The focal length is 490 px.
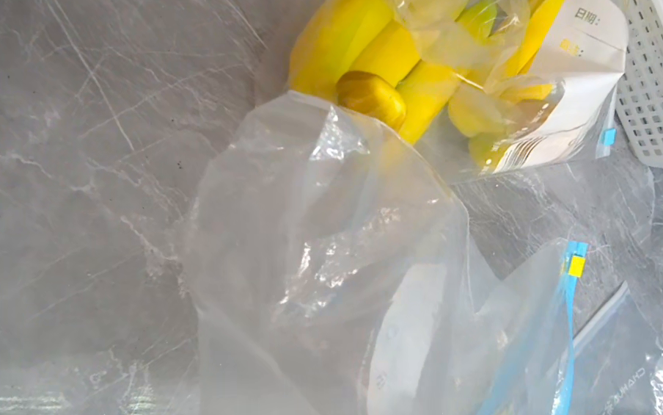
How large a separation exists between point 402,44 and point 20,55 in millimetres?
196

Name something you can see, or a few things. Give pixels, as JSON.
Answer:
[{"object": "zip-top bag", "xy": [316, 284]}]

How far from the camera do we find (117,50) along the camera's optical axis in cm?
30.4

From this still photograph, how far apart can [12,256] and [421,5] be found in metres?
0.239

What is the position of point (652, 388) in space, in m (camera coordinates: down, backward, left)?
(0.168, -0.434, -0.317)

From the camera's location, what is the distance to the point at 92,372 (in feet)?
0.930

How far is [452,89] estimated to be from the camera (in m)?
0.269

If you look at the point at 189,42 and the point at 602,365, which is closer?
the point at 189,42

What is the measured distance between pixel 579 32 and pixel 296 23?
179 millimetres

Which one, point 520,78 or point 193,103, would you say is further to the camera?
point 193,103

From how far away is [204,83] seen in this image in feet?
1.043

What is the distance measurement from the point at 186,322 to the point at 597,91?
261mm

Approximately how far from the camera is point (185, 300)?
30.2cm

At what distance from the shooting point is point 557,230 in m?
0.407

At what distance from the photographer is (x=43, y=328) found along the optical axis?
27.9 centimetres

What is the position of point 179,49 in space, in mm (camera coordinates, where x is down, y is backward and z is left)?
(-85, -315, 86)

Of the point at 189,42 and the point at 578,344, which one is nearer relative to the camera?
the point at 189,42

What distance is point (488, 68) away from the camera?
0.845ft
